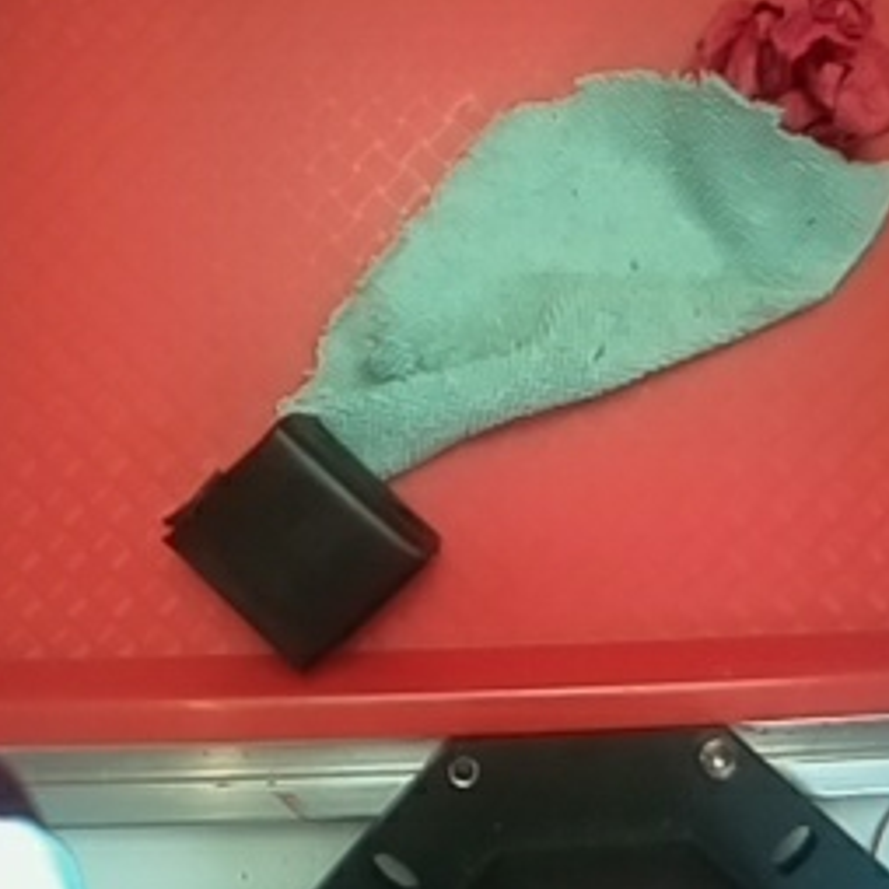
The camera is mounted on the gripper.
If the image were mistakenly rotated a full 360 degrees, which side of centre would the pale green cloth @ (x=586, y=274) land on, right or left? Right.
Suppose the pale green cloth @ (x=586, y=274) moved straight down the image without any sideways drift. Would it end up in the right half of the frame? Yes.
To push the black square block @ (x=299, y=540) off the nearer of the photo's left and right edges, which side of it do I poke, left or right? Right.
